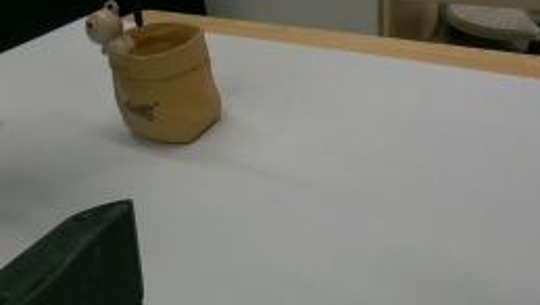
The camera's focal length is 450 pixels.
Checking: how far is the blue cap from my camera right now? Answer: I don't see any blue cap in this image.
Say the depth of the surface at <497, 55>. Answer: Estimated at 47.4 cm.
delta depth the surface at <205, 101> vs the surface at <509, 283>? Answer: Approximately 15.2 cm.
